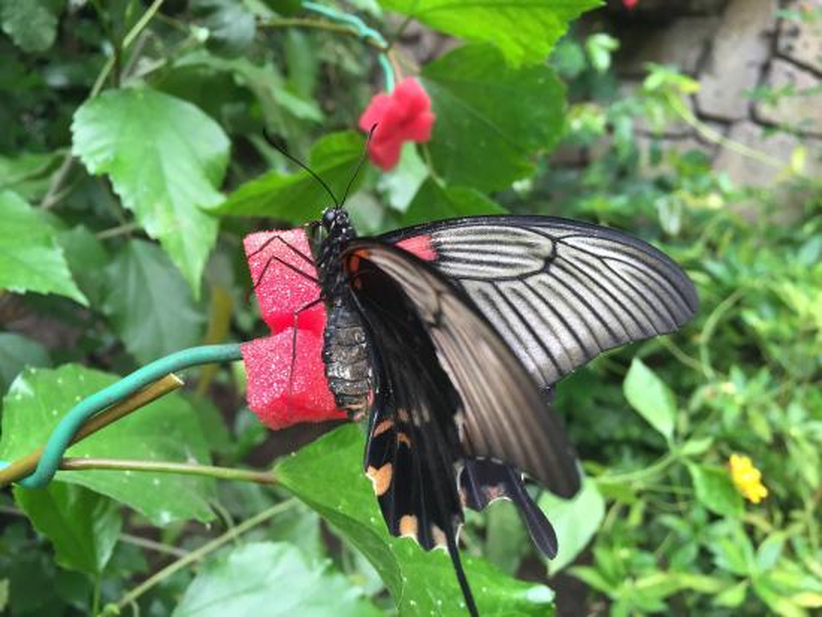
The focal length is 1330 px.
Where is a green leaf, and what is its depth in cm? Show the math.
Position in the image: (398, 555)
Edge pixels: (287, 459), (550, 614)
Apparent size = √((550 - 287)² + (614 - 459)²) = 305 px
Real size ≈ 6.9 cm
Depth = focal length · real size / apparent size = 1330 · 6.9 / 305 = 30.1 cm
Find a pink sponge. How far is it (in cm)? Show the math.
Position in the image: (275, 354)
Edge pixels: (278, 232), (293, 423)
Apparent size = √((293 - 278)² + (423 - 232)²) = 192 px
Real size ≈ 3.7 cm
Depth = focal length · real size / apparent size = 1330 · 3.7 / 192 = 25.6 cm
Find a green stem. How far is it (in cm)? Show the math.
Position in the image: (169, 468)
Edge pixels: (62, 462), (275, 477)
Apparent size = √((275 - 62)² + (477 - 462)²) = 214 px
Real size ≈ 4.3 cm
Depth = focal length · real size / apparent size = 1330 · 4.3 / 214 = 26.7 cm
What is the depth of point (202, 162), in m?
0.384
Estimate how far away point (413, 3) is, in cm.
37.6
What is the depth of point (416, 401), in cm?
28.2
